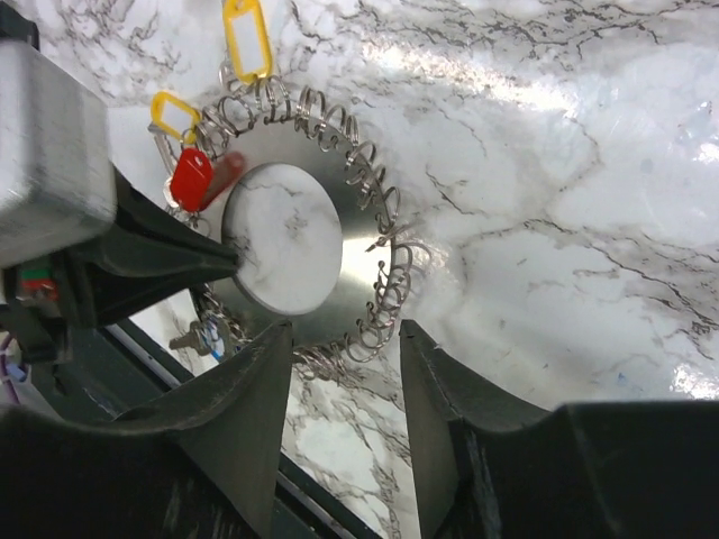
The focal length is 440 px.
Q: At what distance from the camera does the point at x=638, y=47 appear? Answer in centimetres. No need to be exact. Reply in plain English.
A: Approximately 15 centimeters.
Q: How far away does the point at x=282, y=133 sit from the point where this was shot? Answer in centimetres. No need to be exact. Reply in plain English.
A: 24 centimeters, roughly.
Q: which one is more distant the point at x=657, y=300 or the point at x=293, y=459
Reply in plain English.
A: The point at x=293, y=459, it's more distant.
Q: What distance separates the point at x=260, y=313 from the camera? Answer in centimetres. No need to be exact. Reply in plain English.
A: 27 centimeters, roughly.
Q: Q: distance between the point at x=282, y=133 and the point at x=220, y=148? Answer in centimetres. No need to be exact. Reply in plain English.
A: That's roughly 5 centimeters.
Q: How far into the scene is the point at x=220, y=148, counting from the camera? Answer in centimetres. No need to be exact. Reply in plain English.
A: Close to 26 centimeters.
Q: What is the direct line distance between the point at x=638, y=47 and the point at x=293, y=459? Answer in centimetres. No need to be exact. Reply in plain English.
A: Approximately 27 centimeters.
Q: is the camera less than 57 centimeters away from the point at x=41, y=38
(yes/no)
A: Yes.
